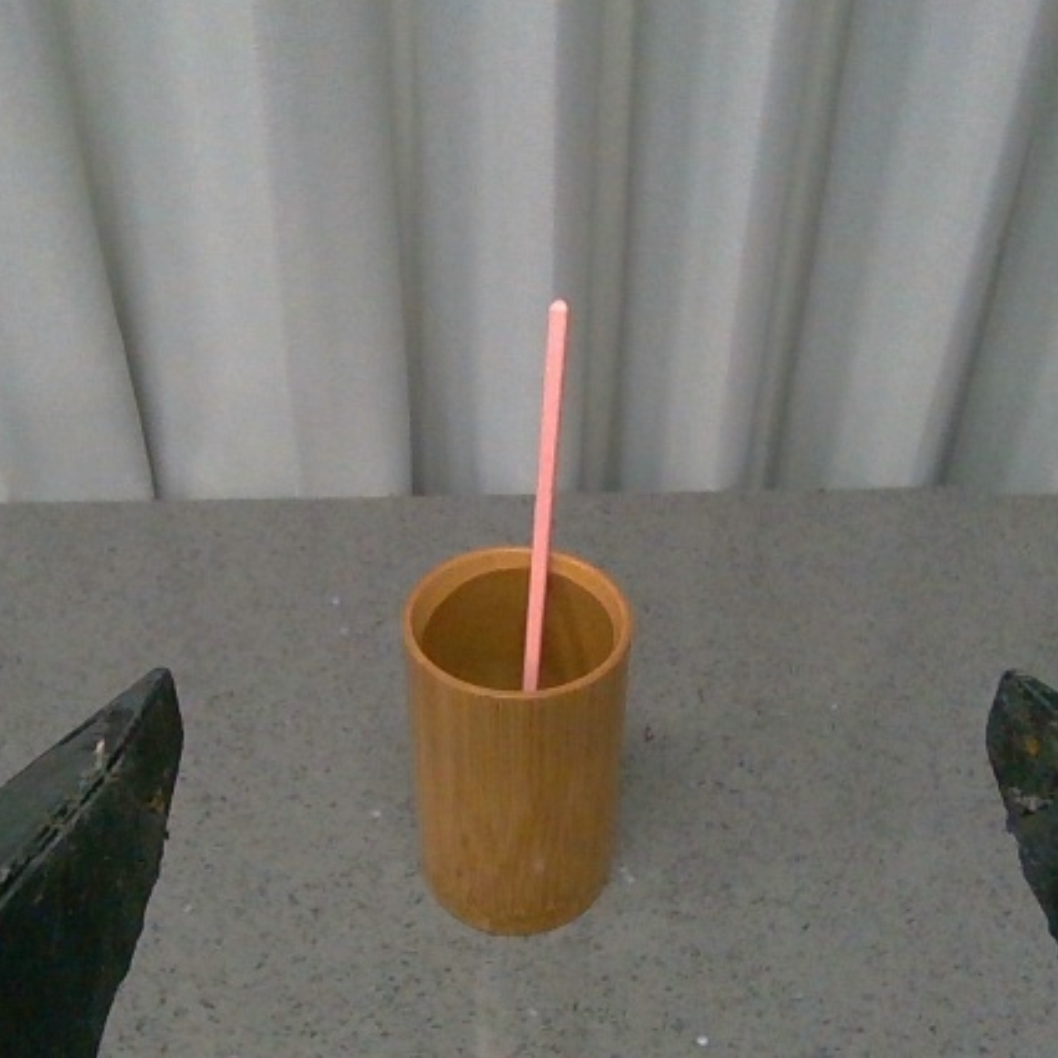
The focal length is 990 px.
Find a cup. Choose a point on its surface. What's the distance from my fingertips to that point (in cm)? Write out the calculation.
Where the fingertips would meet: at (560, 696), depth ~ 10.0 cm
Cup: at (517, 771), depth ~ 32.8 cm
Forward = object depth - fingertip depth = 32.8 - 10.0 = 22.8 cm
Right of the fingertips ~ 0.4 cm
Down from the fingertips ~ 7.6 cm
Distance = sqrt(forward**2 + right**2 + down**2) = sqrt(22.8**2 + 0.4**2 + 7.6**2) = 24.0 cm
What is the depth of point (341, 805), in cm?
43.2
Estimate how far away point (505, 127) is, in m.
0.545
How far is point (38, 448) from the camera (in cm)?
62.4
